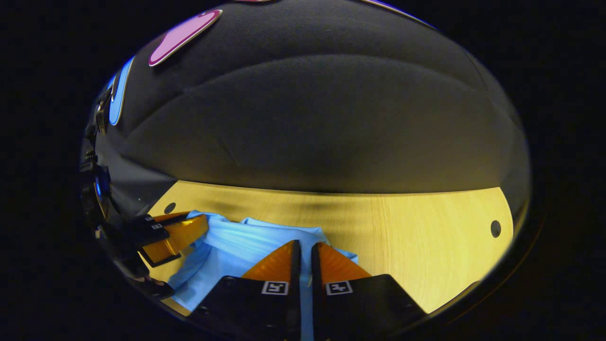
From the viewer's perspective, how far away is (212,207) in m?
0.32

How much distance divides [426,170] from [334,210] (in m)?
0.18

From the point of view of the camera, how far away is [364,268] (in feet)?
0.52

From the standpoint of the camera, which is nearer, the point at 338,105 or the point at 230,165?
the point at 338,105

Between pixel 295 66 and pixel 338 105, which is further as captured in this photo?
pixel 338 105

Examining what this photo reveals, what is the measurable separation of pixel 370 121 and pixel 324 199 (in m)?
0.19

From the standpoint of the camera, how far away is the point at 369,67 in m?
0.09

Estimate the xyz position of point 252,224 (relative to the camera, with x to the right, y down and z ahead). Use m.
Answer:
(-0.093, 0.102, 0.251)

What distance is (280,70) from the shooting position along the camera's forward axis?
0.333 ft

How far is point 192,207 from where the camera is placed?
1.075 feet

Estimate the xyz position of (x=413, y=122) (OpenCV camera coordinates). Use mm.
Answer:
(114, -61, 120)

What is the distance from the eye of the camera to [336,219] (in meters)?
0.24

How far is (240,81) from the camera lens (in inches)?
4.42

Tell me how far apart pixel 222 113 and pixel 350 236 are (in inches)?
10.37

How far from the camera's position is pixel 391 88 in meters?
0.10

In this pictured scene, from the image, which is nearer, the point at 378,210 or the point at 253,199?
the point at 378,210

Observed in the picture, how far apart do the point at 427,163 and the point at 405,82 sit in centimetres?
13.6
